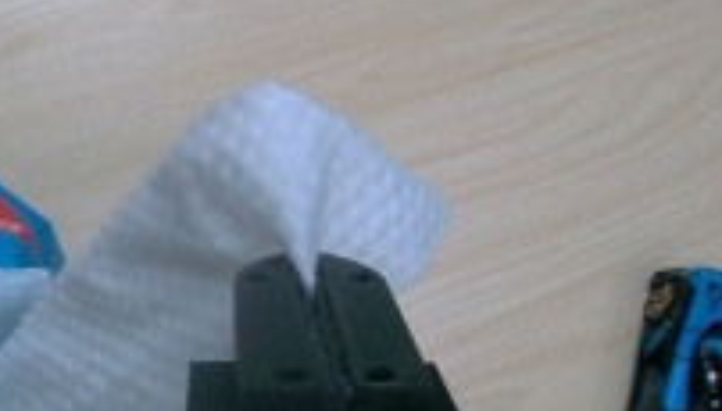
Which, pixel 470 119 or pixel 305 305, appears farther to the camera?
pixel 470 119

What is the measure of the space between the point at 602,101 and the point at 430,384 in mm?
380

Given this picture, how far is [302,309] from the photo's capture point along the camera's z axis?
93 mm

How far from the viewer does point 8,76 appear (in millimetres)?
319

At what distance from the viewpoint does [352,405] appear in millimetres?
78

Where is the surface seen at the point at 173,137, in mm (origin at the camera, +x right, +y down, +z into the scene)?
(-82, -30, 333)

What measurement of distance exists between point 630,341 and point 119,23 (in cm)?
27.2

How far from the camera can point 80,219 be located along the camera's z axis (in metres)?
0.298

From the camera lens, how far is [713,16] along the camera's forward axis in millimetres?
503

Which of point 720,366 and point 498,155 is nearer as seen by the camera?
point 720,366

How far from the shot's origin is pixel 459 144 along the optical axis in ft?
1.268

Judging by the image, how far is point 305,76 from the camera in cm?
37.5

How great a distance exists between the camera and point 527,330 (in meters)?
0.348

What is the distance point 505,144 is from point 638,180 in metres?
0.071

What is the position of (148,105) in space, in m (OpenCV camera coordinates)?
(-0.094, -0.044, 0.336)

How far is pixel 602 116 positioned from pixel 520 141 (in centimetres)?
5.5

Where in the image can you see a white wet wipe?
(187, 309)

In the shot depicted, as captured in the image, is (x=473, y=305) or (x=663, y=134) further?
(x=663, y=134)
